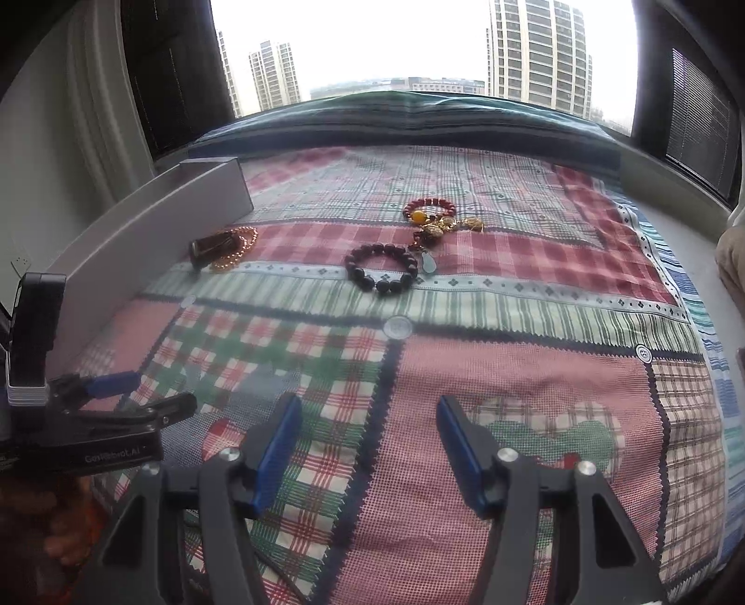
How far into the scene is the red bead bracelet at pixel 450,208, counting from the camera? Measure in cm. about 34.3cm
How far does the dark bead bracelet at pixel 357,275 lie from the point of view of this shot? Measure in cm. about 26.7cm
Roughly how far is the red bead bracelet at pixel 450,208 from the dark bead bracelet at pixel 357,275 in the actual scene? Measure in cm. about 17.4cm
